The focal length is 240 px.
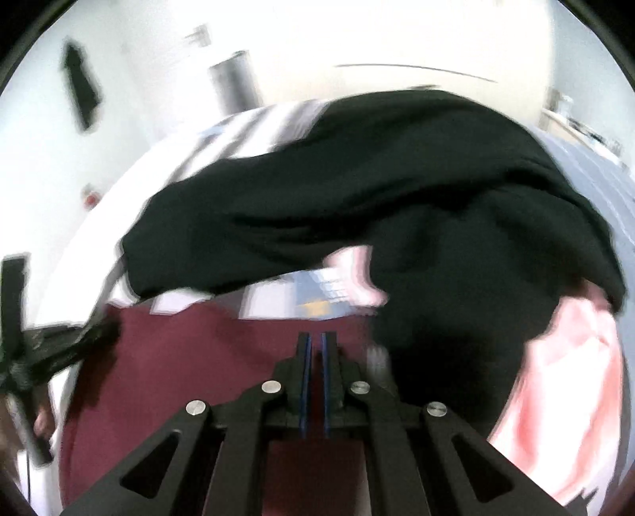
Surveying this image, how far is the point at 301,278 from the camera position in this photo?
0.636 feet

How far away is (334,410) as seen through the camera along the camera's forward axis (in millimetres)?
72

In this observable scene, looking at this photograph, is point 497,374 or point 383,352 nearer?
point 497,374

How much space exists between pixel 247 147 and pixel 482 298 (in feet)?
1.320

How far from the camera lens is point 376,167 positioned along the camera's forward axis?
0.142m

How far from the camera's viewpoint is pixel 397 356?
115 millimetres

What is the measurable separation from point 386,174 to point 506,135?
10.1 cm

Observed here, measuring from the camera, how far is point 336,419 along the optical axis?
69mm

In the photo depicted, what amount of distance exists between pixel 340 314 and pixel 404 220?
77mm

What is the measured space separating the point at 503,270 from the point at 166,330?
0.213 m

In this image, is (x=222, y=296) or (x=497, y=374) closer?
(x=497, y=374)

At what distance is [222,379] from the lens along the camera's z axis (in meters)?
0.131

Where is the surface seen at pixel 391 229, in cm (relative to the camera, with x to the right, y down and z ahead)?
(4.3, -2.7, 13.3)

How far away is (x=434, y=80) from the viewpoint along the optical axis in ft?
2.523

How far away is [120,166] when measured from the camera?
4.352 feet

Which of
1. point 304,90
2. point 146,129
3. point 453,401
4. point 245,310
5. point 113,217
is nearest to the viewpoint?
point 453,401

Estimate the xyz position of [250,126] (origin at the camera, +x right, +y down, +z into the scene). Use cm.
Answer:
(-13.6, -31.5, 43.2)
